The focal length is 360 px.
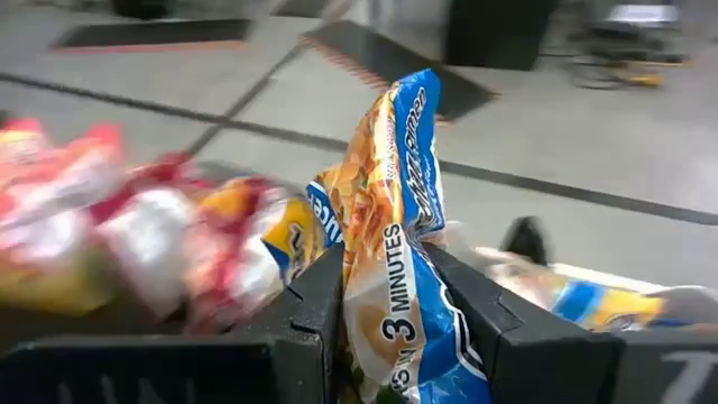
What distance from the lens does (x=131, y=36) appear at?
2.863 metres

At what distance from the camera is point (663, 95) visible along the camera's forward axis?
6.574ft

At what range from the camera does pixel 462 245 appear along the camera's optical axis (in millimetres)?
280

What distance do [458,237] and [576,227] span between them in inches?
55.15

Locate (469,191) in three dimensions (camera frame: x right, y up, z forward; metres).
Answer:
(0.484, 0.038, 1.583)

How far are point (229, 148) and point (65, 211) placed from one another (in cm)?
164.6

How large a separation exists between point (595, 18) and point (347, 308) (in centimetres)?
308.9

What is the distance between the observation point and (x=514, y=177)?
1631 millimetres

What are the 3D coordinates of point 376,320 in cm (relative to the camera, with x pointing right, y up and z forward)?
(0.4, -2.5, 7.7)

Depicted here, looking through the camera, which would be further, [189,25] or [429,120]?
[189,25]

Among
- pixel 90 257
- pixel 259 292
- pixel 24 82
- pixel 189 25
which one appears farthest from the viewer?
pixel 189 25

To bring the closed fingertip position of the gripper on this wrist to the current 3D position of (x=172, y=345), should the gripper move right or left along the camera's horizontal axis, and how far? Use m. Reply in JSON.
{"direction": "left", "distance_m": 0.028}

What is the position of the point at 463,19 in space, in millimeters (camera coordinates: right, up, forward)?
(612, 1037, 2096)

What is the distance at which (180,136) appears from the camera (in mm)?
1941

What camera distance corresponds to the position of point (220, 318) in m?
0.262

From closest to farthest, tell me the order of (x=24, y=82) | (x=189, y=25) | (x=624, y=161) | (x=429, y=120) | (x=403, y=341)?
(x=403, y=341), (x=429, y=120), (x=624, y=161), (x=24, y=82), (x=189, y=25)

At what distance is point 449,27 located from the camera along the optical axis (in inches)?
84.89

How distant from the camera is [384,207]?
0.088m

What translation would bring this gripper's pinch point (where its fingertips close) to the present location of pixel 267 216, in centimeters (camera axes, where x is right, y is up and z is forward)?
(-7.6, 0.7, 16.0)

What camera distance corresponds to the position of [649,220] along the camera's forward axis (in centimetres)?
144.1

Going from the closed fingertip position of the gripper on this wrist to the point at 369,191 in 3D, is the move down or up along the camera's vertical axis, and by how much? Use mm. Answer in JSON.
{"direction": "up", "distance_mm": 21}

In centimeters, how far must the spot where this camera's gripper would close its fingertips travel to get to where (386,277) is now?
3.2

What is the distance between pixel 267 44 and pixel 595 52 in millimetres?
2216

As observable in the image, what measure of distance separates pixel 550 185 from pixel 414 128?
168.8 centimetres

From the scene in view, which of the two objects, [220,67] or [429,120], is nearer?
[429,120]

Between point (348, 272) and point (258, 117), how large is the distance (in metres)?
2.072
